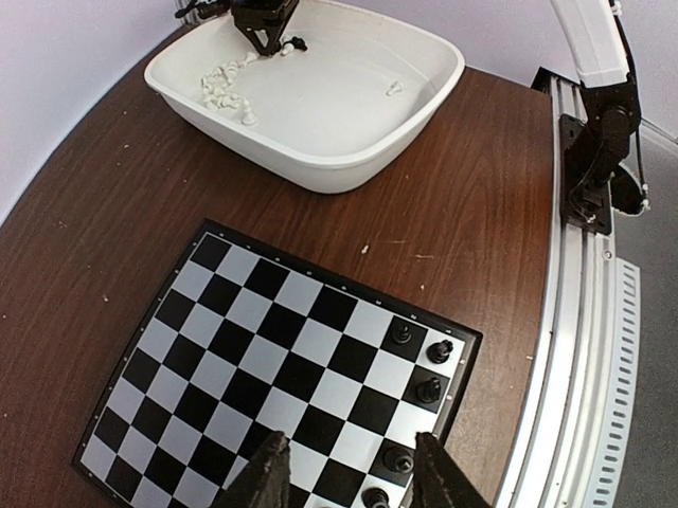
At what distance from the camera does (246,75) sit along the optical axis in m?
0.453

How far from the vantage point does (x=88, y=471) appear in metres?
0.221

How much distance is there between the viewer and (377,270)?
0.325 m

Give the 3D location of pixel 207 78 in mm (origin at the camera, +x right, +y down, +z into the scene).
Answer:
(-205, -268, 441)

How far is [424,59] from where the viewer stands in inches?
16.05

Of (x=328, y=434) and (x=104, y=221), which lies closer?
(x=328, y=434)

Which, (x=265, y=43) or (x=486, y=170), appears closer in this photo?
(x=486, y=170)

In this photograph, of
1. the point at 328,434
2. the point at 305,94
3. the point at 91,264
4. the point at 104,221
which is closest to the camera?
the point at 328,434

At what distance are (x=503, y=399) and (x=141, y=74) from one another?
0.695m

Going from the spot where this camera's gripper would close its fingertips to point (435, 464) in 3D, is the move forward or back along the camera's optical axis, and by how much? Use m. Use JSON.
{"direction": "back", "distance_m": 0.020}

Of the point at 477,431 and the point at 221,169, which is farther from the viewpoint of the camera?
the point at 221,169

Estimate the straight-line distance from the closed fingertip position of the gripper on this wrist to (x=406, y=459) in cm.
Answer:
17.3

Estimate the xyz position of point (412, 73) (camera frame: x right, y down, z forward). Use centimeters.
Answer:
(8.6, -25.8, 43.2)

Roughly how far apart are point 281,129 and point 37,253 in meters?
0.352

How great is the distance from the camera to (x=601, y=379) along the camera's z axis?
272 mm

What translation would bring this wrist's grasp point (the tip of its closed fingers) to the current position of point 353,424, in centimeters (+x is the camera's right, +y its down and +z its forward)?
(0.2, 6.8, 15.8)

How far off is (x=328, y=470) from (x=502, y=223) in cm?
28.6

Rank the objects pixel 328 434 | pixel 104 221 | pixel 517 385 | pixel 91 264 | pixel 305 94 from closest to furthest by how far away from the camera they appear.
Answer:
pixel 328 434, pixel 517 385, pixel 91 264, pixel 104 221, pixel 305 94

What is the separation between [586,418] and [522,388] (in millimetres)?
75

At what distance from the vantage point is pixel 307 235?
341 mm

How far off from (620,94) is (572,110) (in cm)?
21.8

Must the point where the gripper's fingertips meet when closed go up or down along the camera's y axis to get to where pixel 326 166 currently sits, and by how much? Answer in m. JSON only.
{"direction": "up", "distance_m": 0.132}

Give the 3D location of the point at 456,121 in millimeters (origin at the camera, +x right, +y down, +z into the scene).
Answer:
(136, -182, 416)

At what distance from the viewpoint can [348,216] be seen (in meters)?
0.350

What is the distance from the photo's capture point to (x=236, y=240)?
32.1cm

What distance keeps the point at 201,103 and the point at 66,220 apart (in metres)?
0.237

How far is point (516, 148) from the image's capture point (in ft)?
1.305
